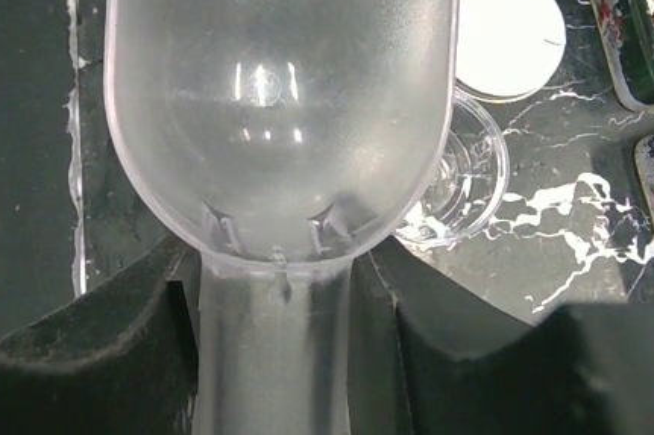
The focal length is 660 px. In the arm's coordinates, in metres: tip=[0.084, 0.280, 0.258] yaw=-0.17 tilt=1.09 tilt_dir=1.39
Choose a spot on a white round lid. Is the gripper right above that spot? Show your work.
White round lid: pixel (512, 37)
Where the gripper would land: (273, 250)
Error right in the picture ~ 0.147 m
Error up in the picture ~ 0.127 m
Picture right, in the arm's axes = (cos(yaw), sin(yaw)) = (cos(-0.17), sin(-0.17)) = (0.986, -0.169)
Picture up, in the arm's axes = (-sin(yaw), cos(yaw)) = (0.169, 0.986)
Move = error right * picture right + error up * picture up = 0.147 * (0.986, -0.169) + 0.127 * (0.169, 0.986) = (0.166, 0.100) m
New position = tip + move = (0.084, 0.280) + (0.166, 0.100) = (0.250, 0.380) m
Length of the move = sqrt(0.166**2 + 0.100**2) = 0.194 m
Lined up (within 0.02 m)? 0.194 >= 0.02, so no
